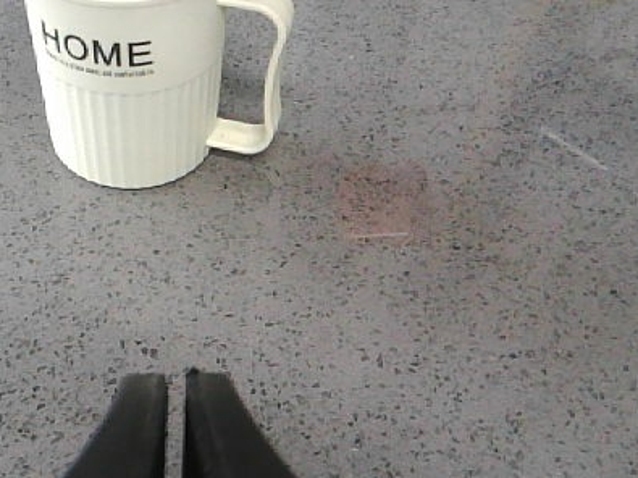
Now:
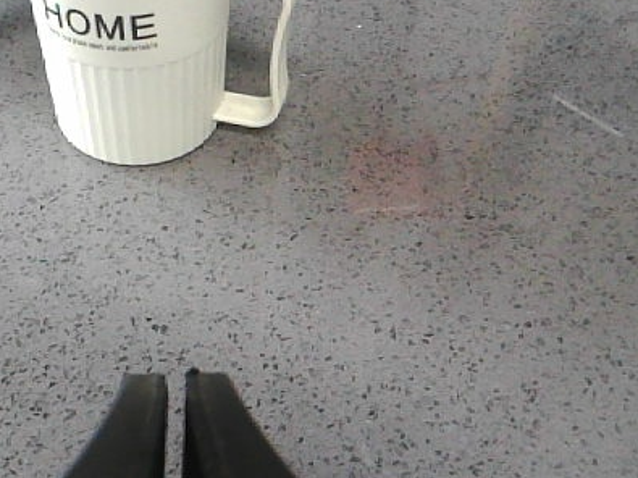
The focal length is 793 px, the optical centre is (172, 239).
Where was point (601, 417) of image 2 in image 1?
[583, 449]
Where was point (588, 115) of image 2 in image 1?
[574, 150]
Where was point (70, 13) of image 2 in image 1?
[68, 39]
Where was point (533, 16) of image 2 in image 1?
[521, 52]
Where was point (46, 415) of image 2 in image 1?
[33, 437]
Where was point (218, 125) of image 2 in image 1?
[211, 150]
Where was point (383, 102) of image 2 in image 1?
[373, 132]
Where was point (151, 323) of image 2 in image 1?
[140, 346]
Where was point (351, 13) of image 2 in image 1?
[343, 44]
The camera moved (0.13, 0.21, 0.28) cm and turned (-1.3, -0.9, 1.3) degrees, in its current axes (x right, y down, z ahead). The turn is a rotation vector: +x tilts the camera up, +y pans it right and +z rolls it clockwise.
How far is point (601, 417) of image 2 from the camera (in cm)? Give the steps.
Match in image 1: (583, 449)
Lens distortion: small
Corrected for the turn = (583, 449) rotated by (1.3, 0.9, -1.3) degrees = (601, 422)
Parallax in y = 422 − 417 = 5 px, too small to triangulate
Depth ≈ 26.4 cm
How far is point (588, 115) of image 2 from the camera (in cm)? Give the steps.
Match in image 1: (574, 150)
Lens distortion: small
Corrected for the turn = (574, 150) rotated by (1.3, 0.9, -1.3) degrees = (589, 122)
Parallax in y = 122 − 115 = 7 px, too small to triangulate
Depth ≈ 36.3 cm
